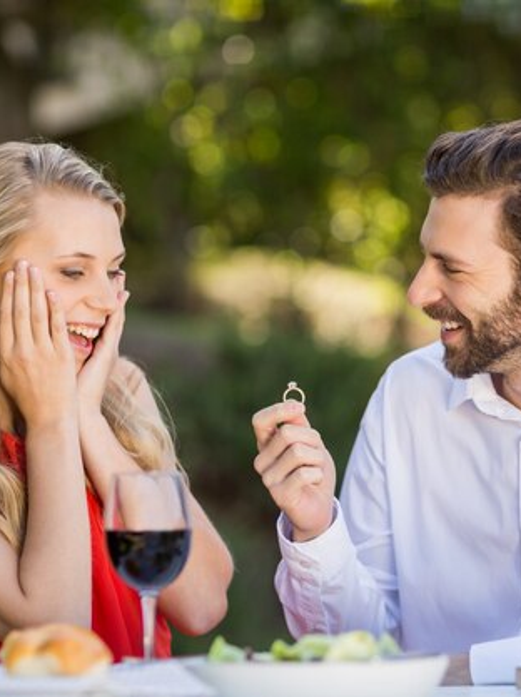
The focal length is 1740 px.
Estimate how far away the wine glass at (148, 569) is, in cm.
242.8
